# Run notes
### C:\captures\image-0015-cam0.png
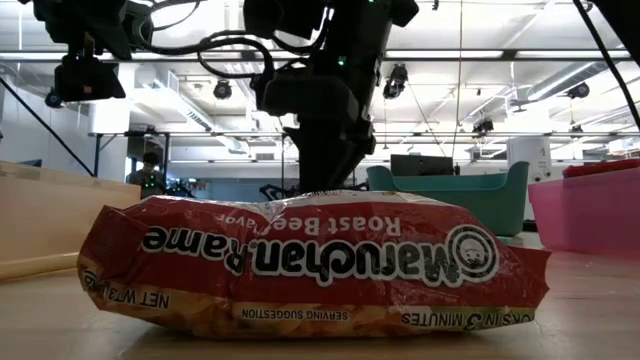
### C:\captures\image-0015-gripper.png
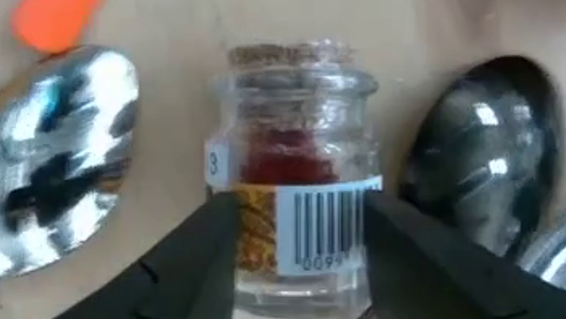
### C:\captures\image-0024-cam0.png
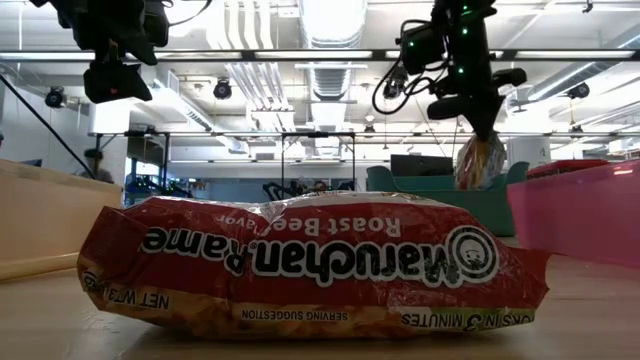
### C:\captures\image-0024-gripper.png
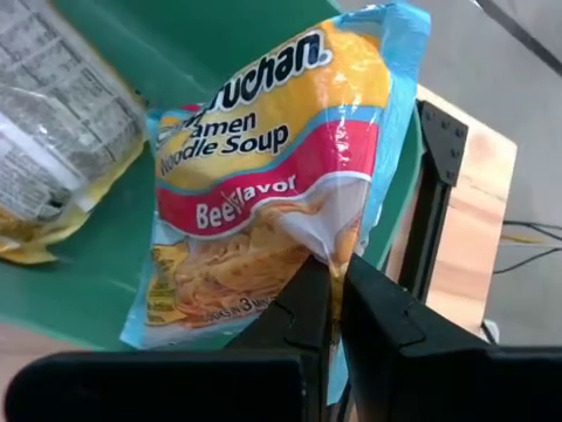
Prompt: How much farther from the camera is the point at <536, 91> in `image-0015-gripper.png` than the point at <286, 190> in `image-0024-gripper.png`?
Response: 35 mm

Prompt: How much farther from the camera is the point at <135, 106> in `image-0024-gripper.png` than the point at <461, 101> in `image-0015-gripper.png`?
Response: 85 mm

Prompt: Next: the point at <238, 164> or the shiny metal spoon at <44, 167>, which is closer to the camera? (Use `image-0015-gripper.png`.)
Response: the point at <238, 164>

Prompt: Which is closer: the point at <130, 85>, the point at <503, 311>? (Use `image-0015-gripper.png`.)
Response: the point at <503, 311>

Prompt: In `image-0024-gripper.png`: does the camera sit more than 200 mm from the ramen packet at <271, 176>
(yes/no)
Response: no

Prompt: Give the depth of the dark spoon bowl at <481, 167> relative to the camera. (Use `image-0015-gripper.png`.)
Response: 135 mm

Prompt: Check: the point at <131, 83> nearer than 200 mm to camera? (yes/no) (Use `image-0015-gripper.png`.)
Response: yes

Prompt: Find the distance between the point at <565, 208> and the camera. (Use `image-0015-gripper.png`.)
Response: 155 mm

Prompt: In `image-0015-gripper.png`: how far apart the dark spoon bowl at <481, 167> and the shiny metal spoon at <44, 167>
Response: 108 mm

